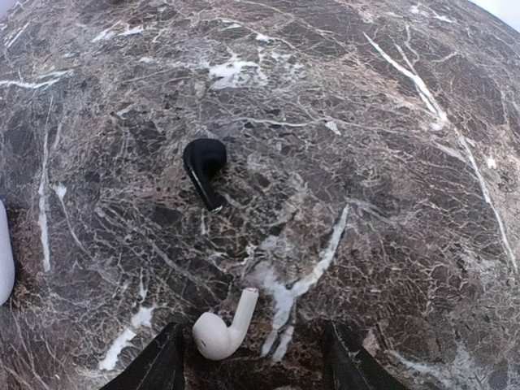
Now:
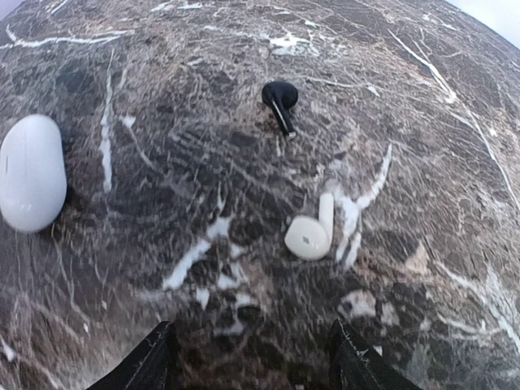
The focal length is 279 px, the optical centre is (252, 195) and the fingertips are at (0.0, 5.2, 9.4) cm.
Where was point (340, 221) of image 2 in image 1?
[268, 313]
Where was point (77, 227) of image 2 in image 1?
[28, 304]
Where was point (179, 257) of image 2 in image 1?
[109, 342]
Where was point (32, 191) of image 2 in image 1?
out of view
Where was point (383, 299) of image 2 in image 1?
out of view
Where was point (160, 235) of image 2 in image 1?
[92, 320]
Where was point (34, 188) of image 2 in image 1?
out of view
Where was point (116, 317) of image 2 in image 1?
[68, 388]
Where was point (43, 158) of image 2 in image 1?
out of view
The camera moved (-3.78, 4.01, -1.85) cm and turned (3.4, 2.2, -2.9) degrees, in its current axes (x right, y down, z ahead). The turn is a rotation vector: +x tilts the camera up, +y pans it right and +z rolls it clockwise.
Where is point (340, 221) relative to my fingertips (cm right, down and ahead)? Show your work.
Match in image 1: (268, 313)
Lens distortion: small
With the camera's turn undone = (268, 313) rotated by (-3.4, -2.2, 2.9) degrees = (251, 333)
Parallax in y = 333 − 221 = 112 px
Pixels from centre = 333 − 195 = 138 px
Depth = (focal length × move down − pixels from centre × move ahead) ÷ parallax = (279 × 4.01 − 138 × (-1.85)) ÷ 112 = (1118.79 − (-255.3)) ÷ 112 = 1374.09 ÷ 112 = 12.3 cm
Right of the camera = (x − centre x) × depth ÷ focal length = (340 − 252) × 12.3 ÷ 279 = 3.9 cm
Down from the camera = (y − centre y) × depth ÷ focal length = (221 − 195) × 12.3 ÷ 279 = 1.1 cm
Offset = (right, down, depth) − fingertips = (3.9, 1.1, 12.3) − (0.0, 5.2, 9.4) = (3.9, -4.1, 2.9) cm
Between the fingers? no
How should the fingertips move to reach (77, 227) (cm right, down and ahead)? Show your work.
Match in image 1: (28, 304)
Lens distortion: too large to triangulate
Depth by eye ≈ 11.3 cm
Right of the camera ≈ -8.2 cm
Down from the camera ≈ 1.5 cm
Offset = (right, down, depth) − fingertips = (-8.2, 1.5, 11.3) − (0.0, 5.2, 9.4) = (-8.2, -3.7, 1.9) cm
Between the fingers? no
